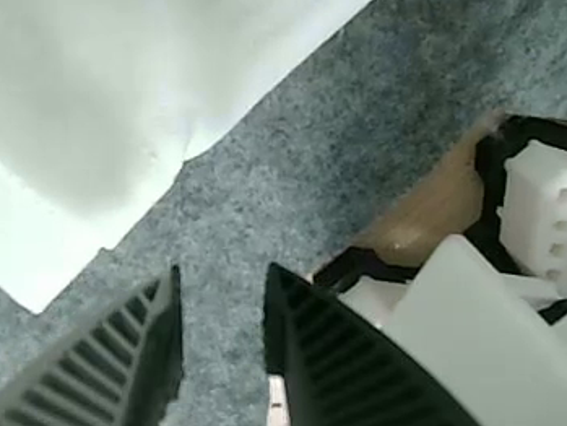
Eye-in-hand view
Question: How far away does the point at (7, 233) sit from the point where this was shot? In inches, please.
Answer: 6 in

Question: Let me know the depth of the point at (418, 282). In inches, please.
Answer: 7 in

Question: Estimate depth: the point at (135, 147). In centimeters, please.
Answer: 15 cm

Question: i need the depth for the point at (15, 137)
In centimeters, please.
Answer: 14 cm

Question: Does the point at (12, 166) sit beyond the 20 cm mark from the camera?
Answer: no

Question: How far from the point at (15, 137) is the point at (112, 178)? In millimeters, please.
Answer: 21 mm

